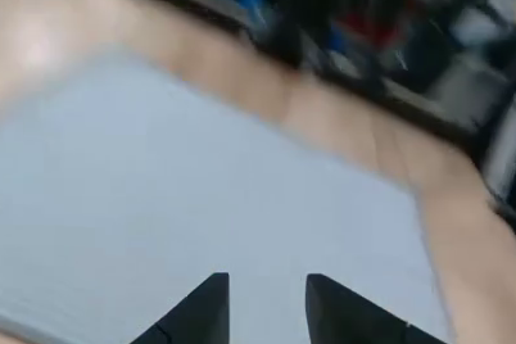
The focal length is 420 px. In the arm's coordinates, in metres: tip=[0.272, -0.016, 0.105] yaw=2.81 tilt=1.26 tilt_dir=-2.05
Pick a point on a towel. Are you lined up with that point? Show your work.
Towel: pixel (267, 286)
Where the gripper would land if it went straight down: below the picture
Error right in the picture ≈ 0.066 m
Error up in the picture ≈ 0.120 m
Picture right, in the arm's axes = (cos(yaw), sin(yaw)) = (cos(2.81), sin(2.81)) = (-0.946, 0.326)
Picture up, in the arm's axes = (-sin(yaw), cos(yaw)) = (-0.326, -0.946)
Move = error right × picture right + error up × picture up = 0.066 × (-0.946, 0.326) + 0.120 × (-0.326, -0.946) = (-0.102, -0.092) m
New position = tip + move = (0.272, -0.016) + (-0.102, -0.092) = (0.170, -0.108) m
Distance to move = √((-0.102)² + (-0.092)²) = 0.137 m
Lined up (within 0.02 m)? 0.137 ≥ 0.02, so no
